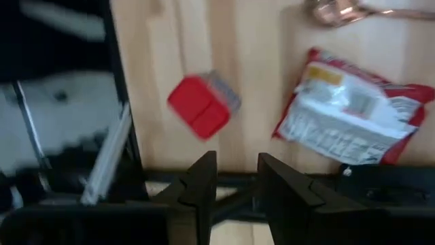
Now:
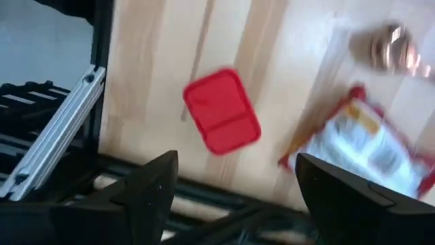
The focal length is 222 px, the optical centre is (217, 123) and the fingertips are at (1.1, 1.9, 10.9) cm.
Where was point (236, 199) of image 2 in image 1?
[250, 177]
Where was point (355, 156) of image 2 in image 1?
[327, 109]
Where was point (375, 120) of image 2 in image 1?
[336, 72]
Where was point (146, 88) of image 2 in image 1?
[158, 108]
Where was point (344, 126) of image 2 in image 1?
[309, 87]
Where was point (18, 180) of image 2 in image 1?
[90, 190]
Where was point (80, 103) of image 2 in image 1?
[118, 134]
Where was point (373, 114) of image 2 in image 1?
[331, 68]
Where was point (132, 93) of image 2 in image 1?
[151, 115]
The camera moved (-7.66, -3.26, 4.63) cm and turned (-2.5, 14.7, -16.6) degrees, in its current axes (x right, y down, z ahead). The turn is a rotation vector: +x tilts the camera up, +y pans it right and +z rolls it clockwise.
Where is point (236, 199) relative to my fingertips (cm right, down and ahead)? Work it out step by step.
Match in image 1: (250, 177)
Lens distortion: small
Corrected for the turn = (250, 177) rotated by (2.5, -14.7, 16.6) degrees = (178, 166)
Disparity in x = 178 - 236 = -58 px
Pixels from centre = 178 - 217 = -39 px
Depth = (focal length × move right - pixels from centre × move ahead) / disparity = (222 × (-7.66) - (-39) × 4.63) / (-58) = (-1700.52 - (-180.57)) / (-58) = -1519.95 / (-58) = 26.2 cm
Right of the camera = (x - centre x) × depth / focal length = (236 - 217) × 26.2 / 222 = 2.2 cm
Down from the camera = (y - centre y) × depth / focal length = (199 - 123) × 26.2 / 222 = 9.0 cm
From the fingertips = (right, down, depth) - fingertips = (2.2, 9.0, 26.2) - (1.1, 1.9, 10.9) = (1.1, 7.1, 15.3) cm
Between the fingers? no
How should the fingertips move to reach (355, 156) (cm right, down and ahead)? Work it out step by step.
Match in image 1: (327, 109)
Lens distortion: small
Corrected for the turn = (327, 109) rotated by (2.5, -14.7, 16.6) degrees = (264, 123)
Disparity in x = 264 - 355 = -91 px
Pixels from centre = 264 - 217 = 47 px
Depth = (focal length × move right - pixels from centre × move ahead) / disparity = (222 × (-7.66) - 47 × 4.63) / (-91) = (-1700.52 - 217.61) / (-91) = -1918.13 / (-91) = 21.1 cm
Right of the camera = (x - centre x) × depth / focal length = (355 - 217) × 21.1 / 222 = 13.1 cm
Down from the camera = (y - centre y) × depth / focal length = (156 - 123) × 21.1 / 222 = 3.1 cm
From the fingertips = (right, down, depth) - fingertips = (13.1, 3.1, 21.1) - (1.1, 1.9, 10.9) = (12.0, 1.2, 10.2) cm
Between the fingers? no
